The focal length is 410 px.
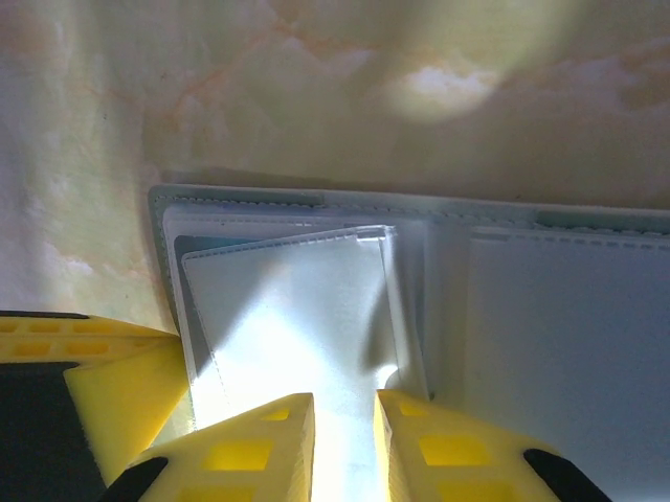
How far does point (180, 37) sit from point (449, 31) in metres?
0.069

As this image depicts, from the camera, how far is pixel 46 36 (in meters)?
0.129

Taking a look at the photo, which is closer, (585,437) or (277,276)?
(585,437)

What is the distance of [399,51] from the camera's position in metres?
0.077

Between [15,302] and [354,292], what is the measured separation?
200 mm

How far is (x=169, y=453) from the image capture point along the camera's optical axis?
0.065 metres

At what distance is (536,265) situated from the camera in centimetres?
7.3

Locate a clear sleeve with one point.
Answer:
[294, 314]

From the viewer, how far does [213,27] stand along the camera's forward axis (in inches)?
3.79

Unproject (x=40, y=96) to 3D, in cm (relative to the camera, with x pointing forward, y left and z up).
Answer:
(14.1, 10.4, 5.4)

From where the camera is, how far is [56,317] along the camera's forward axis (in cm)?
12.8

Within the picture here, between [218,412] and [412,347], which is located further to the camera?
[218,412]

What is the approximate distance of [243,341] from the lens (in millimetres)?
112

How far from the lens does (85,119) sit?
0.131 metres

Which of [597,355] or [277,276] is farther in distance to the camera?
[277,276]

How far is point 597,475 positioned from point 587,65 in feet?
0.256

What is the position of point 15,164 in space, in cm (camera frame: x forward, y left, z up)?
(16.3, 13.1, 3.5)

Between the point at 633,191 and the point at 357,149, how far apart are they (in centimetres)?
5.0
